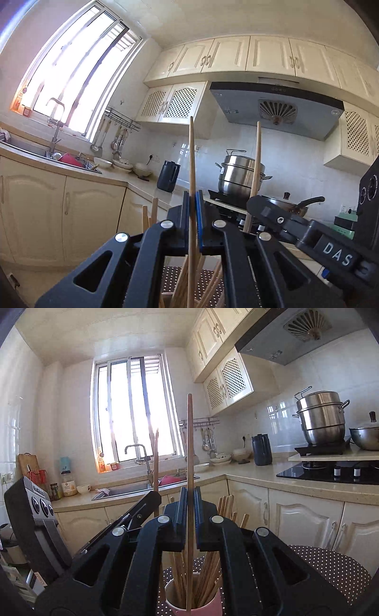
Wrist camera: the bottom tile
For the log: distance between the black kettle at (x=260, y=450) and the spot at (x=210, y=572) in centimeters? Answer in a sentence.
The black kettle at (x=260, y=450) and the spot at (x=210, y=572) sit about 94.3 cm from each other.
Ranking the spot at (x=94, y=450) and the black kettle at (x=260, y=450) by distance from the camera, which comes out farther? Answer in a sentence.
In this photo, of the spot at (x=94, y=450) and the black kettle at (x=260, y=450), the more distant one is the spot at (x=94, y=450).
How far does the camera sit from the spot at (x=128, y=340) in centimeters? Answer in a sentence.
The estimated depth of the spot at (x=128, y=340) from the camera is 115.6 cm.
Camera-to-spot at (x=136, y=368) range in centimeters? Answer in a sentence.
The depth of the spot at (x=136, y=368) is 146.0 cm.
